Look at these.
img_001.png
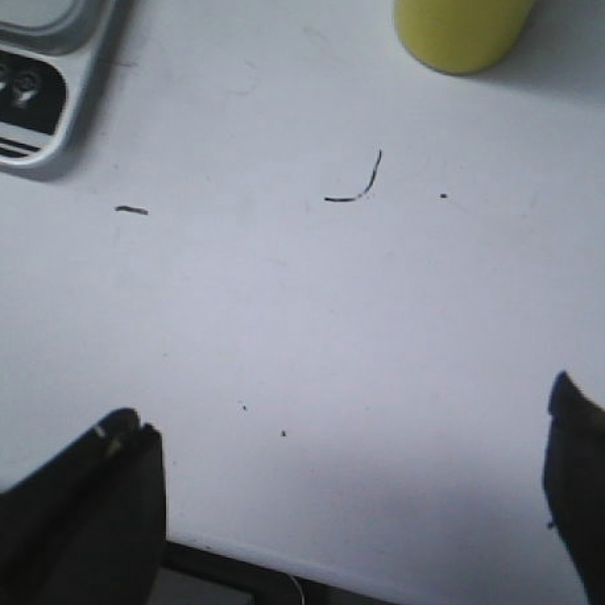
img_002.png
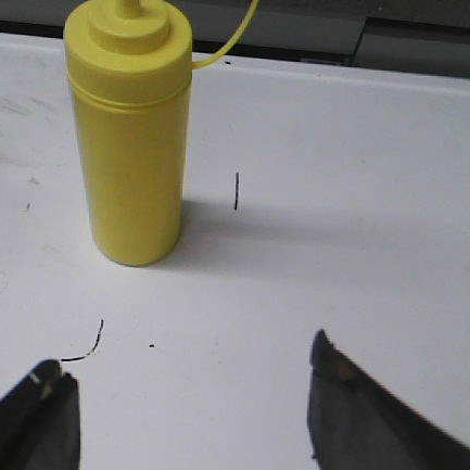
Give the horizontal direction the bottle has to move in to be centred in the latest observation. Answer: Right
